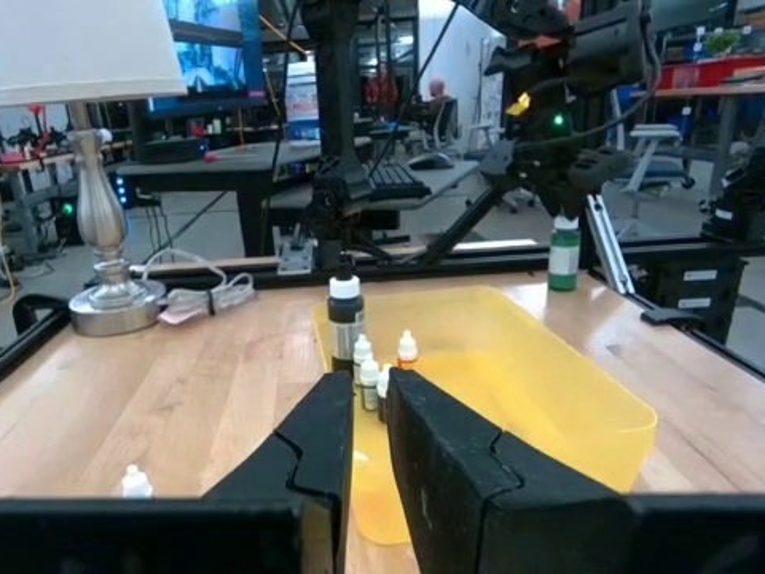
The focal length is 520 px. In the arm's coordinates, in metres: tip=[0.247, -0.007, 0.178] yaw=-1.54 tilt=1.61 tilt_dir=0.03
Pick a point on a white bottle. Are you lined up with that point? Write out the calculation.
White bottle: pixel (136, 483)
Where the gripper would land if lowered straight down: below the picture
Error right in the picture ≈ -0.139 m
Error up in the picture ≈ 0.179 m
Picture right, in the arm's axes = (cos(yaw), sin(yaw)) = (cos(-1.54), sin(-1.54)) = (0.031, -1.000)
Picture up, in the arm's axes = (-sin(yaw), cos(yaw)) = (1.000, 0.031)
Move = error right × picture right + error up × picture up = -0.139 × (0.031, -1.000) + 0.179 × (1.000, 0.031) = (0.175, 0.145) m
New position = tip + move = (0.247, -0.007) + (0.175, 0.145) = (0.422, 0.138) m
Length of the move = √(0.175² + 0.145²) = 0.227 m
Lined up (within 0.02 m)? 0.227 ≥ 0.02, so no
